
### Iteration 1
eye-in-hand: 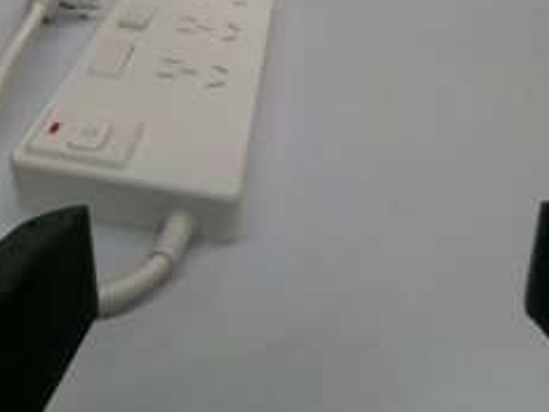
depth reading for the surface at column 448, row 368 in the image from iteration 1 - 18.0cm
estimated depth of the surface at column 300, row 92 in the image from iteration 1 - 28.6cm

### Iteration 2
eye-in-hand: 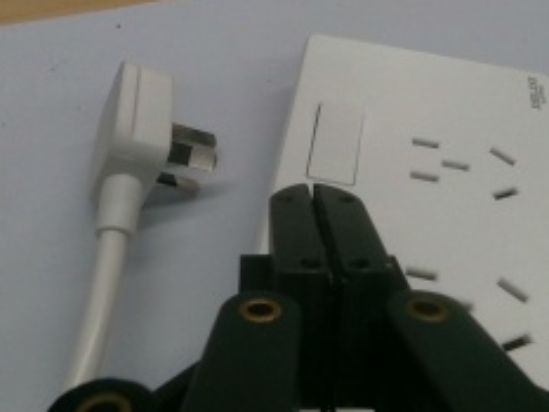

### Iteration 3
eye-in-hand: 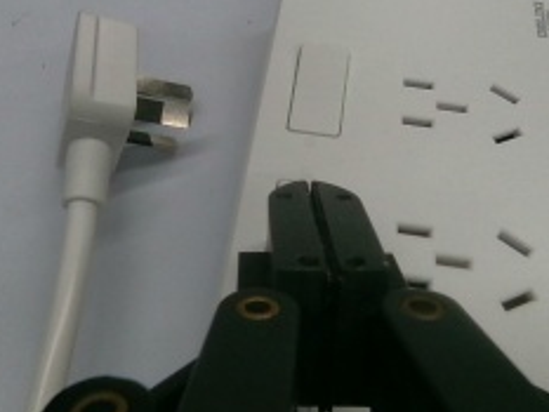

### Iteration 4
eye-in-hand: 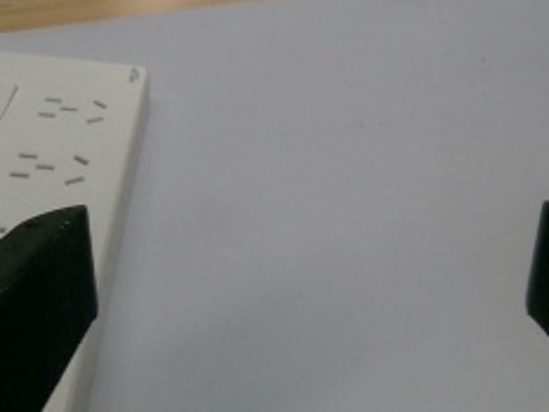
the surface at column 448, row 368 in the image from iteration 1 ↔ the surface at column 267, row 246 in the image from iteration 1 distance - 7.9cm
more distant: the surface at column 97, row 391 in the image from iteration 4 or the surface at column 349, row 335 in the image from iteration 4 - the surface at column 349, row 335 in the image from iteration 4
